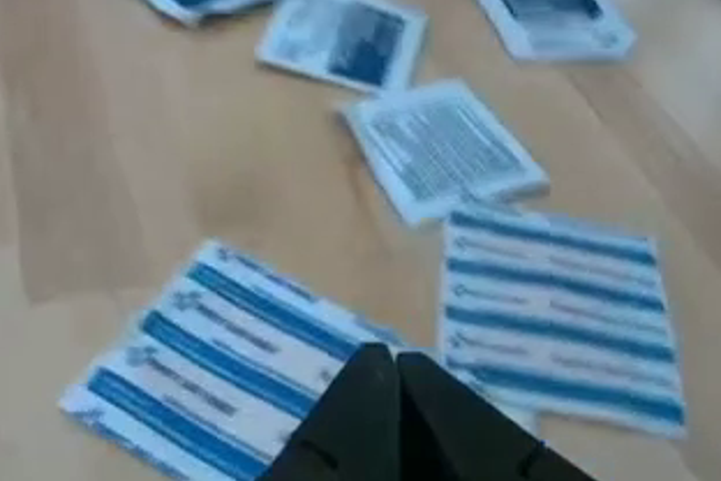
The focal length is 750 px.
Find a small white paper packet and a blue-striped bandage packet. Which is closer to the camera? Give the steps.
Small white paper packet: pixel (444, 153), depth ≈ 22.2 cm
Blue-striped bandage packet: pixel (555, 336), depth ≈ 18.4 cm
Depths: 18.4 < 22.2
Answer: blue-striped bandage packet
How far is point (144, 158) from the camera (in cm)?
20.7
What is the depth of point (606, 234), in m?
0.209
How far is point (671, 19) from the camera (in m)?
0.288
